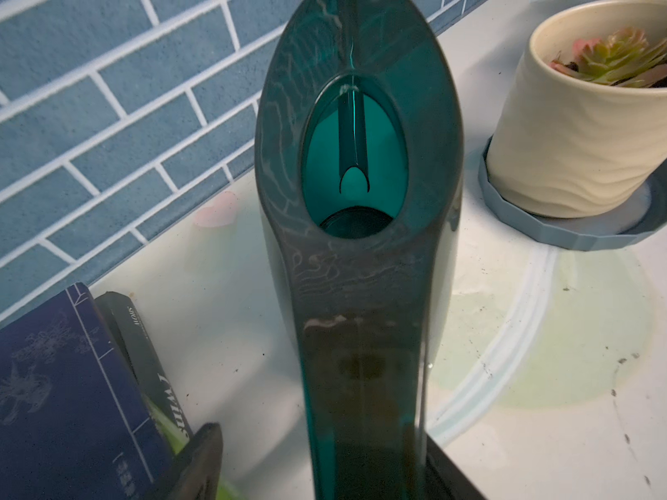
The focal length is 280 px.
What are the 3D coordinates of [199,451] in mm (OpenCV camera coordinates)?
(-37, 52, 71)

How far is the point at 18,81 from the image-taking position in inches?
7.25

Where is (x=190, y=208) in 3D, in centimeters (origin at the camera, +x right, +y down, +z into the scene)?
(-17.0, -4.4, 32.0)

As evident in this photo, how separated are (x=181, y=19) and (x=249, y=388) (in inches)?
11.04

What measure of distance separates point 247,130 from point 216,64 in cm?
6.7

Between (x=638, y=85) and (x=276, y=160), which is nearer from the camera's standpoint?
(x=276, y=160)

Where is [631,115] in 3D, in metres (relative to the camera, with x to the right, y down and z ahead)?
(0.157, -0.066, 0.168)

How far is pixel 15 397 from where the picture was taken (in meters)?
0.132

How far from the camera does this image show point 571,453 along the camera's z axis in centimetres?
16.2

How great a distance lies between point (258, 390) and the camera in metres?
0.190

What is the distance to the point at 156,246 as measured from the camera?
28.1 cm

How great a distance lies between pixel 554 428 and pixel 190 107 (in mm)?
366

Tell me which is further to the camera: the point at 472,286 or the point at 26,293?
the point at 26,293

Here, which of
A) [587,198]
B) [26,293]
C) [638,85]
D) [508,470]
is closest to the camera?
[508,470]

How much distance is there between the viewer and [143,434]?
120mm

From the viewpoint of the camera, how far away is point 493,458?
162mm

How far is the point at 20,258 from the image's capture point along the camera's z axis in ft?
0.759

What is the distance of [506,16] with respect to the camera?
1.434 ft

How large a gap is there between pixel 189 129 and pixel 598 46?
317 millimetres

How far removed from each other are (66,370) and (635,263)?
0.375m

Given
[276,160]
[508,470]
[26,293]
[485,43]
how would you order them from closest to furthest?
[276,160] → [508,470] → [26,293] → [485,43]

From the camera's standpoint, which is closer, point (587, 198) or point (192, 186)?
point (587, 198)

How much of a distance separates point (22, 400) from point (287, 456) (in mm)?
150
